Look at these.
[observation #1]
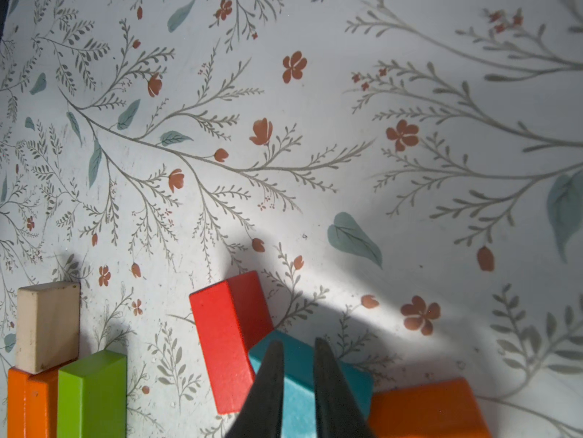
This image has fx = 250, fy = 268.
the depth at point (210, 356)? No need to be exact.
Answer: 128 millimetres
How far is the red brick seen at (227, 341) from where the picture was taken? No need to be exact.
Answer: 123 millimetres
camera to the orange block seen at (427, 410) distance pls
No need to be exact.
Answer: 97 millimetres
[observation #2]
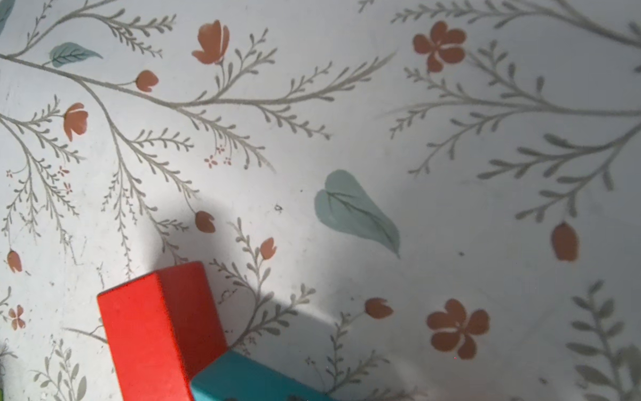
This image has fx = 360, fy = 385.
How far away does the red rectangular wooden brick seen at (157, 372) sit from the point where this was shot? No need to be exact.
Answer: 106 millimetres
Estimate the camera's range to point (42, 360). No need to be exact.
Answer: 151 millimetres
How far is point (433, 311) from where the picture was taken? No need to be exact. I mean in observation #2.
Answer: 117 millimetres
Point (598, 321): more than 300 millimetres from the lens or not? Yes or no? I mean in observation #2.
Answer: No
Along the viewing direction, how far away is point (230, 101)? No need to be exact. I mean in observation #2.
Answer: 134 millimetres
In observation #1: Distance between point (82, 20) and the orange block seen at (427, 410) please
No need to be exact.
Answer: 375 millimetres
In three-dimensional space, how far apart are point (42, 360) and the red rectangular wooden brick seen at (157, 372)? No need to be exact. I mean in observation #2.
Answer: 95 millimetres
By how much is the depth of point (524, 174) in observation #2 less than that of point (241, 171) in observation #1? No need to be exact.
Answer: 43 millimetres
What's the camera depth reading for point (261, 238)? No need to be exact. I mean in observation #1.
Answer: 150 millimetres
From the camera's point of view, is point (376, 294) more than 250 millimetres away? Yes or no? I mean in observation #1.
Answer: No
